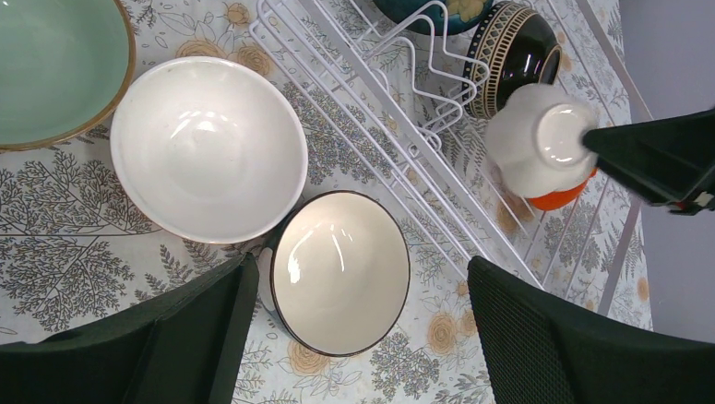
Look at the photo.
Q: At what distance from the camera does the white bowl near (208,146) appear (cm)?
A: approximately 28.7 cm
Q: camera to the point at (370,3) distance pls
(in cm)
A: approximately 40.1 cm
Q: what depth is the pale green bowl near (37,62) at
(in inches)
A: approximately 9.7 in
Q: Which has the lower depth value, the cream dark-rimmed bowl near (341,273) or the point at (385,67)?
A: the cream dark-rimmed bowl near (341,273)
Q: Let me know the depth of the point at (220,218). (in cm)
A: approximately 26.5 cm
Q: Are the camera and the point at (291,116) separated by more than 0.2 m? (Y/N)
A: Y
